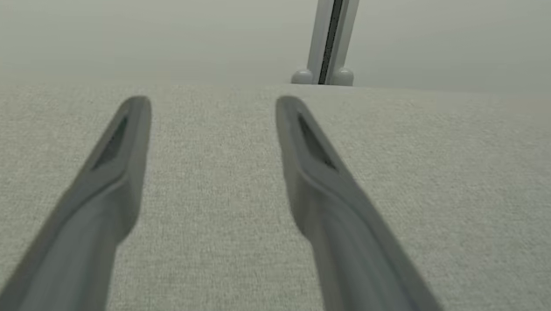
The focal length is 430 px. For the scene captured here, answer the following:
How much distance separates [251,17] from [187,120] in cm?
41.6

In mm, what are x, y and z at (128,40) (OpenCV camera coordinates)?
(-263, -201, 718)

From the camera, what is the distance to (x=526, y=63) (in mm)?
898

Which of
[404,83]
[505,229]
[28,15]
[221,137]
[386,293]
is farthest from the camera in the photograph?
[404,83]

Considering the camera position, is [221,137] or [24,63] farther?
[24,63]

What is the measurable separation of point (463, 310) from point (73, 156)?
0.270 meters

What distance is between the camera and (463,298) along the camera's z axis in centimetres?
26.1

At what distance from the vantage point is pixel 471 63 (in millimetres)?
879

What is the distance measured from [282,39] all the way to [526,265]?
572 mm

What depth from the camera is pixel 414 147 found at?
383 mm

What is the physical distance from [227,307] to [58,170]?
160 mm

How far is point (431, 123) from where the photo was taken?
427 mm

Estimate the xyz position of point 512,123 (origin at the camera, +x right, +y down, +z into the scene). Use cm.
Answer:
(23.0, -3.3, 44.7)

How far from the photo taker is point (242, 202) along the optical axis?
29.7 centimetres

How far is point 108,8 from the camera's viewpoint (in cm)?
67.7

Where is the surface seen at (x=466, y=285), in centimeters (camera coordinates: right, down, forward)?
(10.6, 7.1, 26.9)

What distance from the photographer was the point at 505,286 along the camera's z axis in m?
0.272

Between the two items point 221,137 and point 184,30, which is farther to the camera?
point 184,30

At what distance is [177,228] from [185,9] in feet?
1.745

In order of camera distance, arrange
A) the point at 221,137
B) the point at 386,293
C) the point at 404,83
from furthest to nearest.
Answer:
1. the point at 404,83
2. the point at 221,137
3. the point at 386,293

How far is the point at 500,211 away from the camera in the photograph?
0.324 metres

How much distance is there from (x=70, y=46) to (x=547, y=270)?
28.28 inches

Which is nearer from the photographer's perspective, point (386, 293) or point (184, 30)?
point (386, 293)
